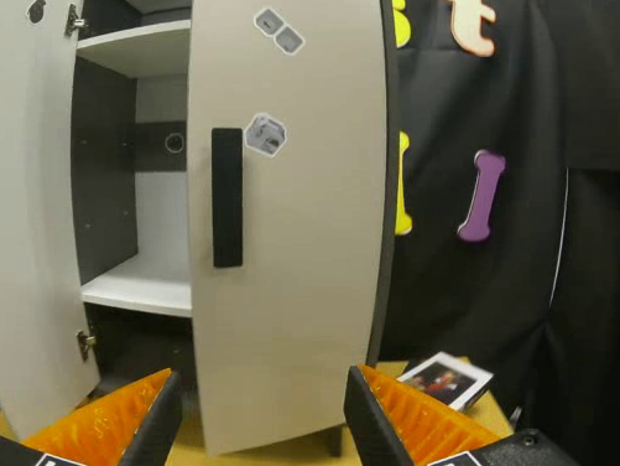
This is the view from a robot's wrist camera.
How far does the point at x=64, y=424 sit from the point at x=431, y=31?
Options: 1242 mm | 674 mm | 365 mm
1242 mm
Checking: how far is the point at x=62, y=325 from my camera right now?
Options: 501 mm | 234 mm | 110 mm | 51 mm
501 mm
how far is the point at x=477, y=105 from the point at x=452, y=327 in real life
Options: 271 mm | 467 mm | 805 mm
805 mm
